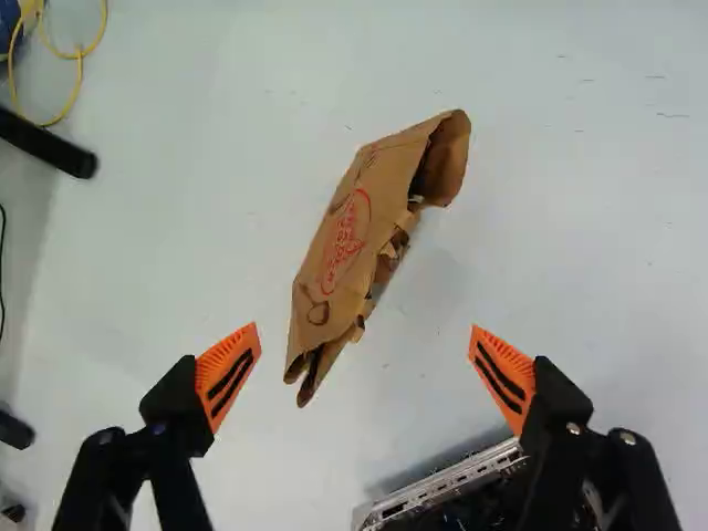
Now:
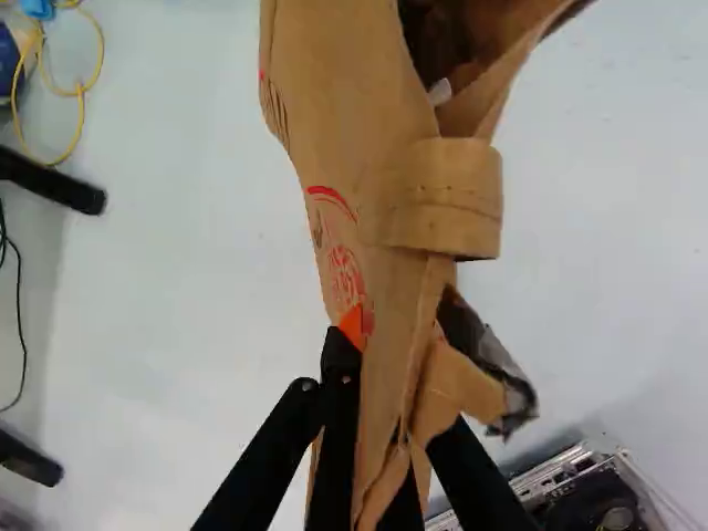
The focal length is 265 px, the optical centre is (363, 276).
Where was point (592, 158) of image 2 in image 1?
[565, 165]
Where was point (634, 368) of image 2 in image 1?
[588, 362]
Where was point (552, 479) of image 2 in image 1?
[507, 457]
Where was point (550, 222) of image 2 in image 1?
[522, 221]
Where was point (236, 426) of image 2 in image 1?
hidden
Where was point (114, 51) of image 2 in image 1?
[117, 18]
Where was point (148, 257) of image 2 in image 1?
[136, 225]
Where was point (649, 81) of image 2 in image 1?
[623, 97]
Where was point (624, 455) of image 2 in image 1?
hidden
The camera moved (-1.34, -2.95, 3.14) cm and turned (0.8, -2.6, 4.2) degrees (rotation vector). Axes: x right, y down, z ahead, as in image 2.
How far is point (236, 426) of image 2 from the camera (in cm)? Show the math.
Match in image 1: hidden, so can't triangulate
Depth by eye ≈ 68.4 cm
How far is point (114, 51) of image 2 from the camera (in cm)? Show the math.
Match in image 1: (117, 18)
Lens distortion: too large to triangulate
Depth by eye ≈ 58.0 cm
